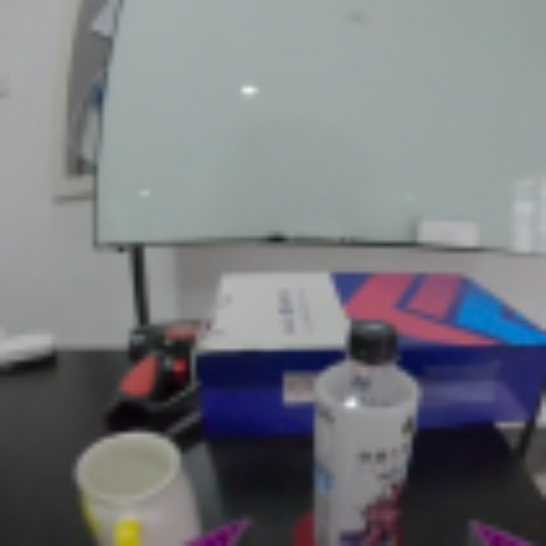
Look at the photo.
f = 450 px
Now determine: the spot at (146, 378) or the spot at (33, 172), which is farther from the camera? the spot at (33, 172)
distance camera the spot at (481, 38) 84.5 cm
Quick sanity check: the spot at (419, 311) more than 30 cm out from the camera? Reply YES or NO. YES
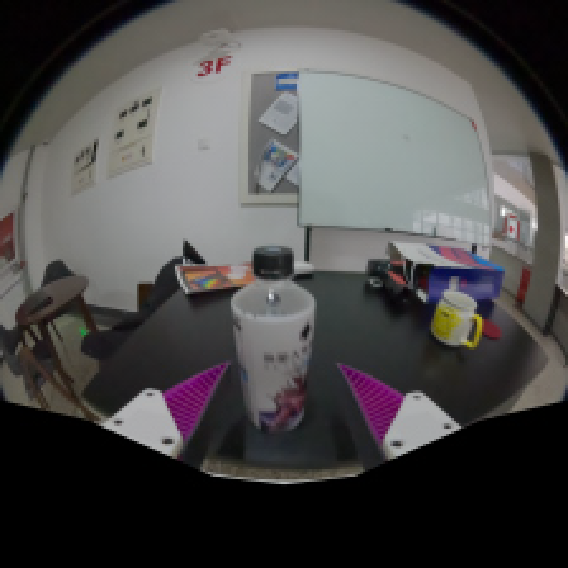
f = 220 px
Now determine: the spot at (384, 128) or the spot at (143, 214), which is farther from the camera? the spot at (143, 214)
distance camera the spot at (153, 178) 129.1 cm
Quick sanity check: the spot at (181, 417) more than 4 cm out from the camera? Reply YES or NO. YES
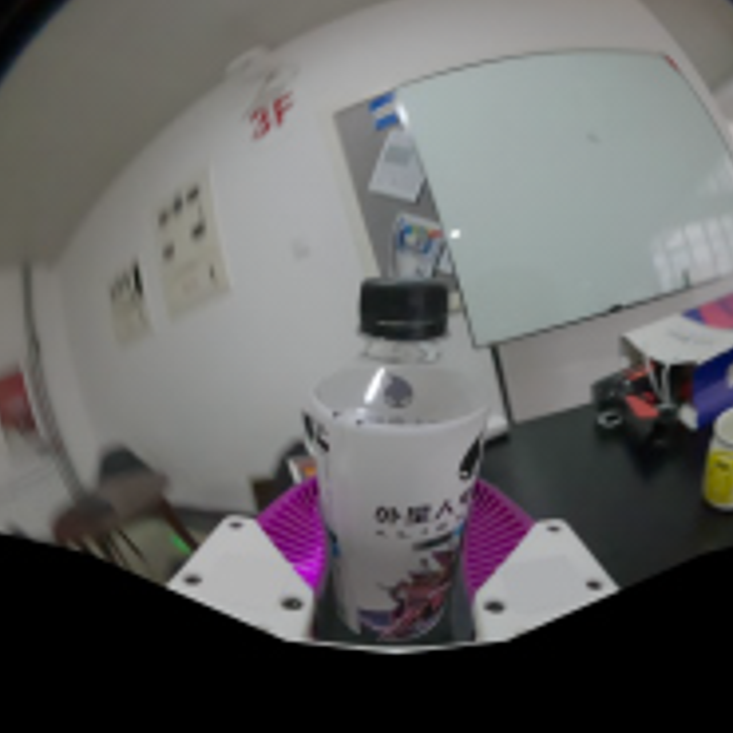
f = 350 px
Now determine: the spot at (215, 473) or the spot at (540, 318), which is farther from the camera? the spot at (215, 473)
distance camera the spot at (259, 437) 180.2 cm
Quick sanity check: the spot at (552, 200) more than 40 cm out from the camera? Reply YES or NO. YES
